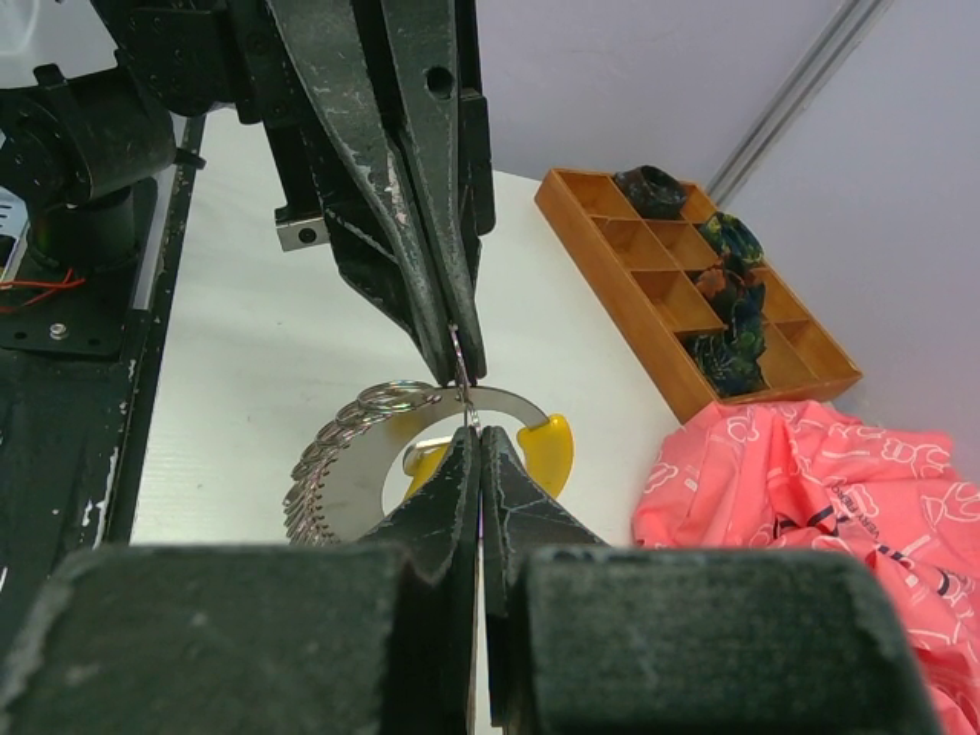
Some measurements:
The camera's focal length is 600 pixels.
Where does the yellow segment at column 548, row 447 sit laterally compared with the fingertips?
Just about 2.1 cm right.
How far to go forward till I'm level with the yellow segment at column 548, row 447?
Approx. 1.8 cm.
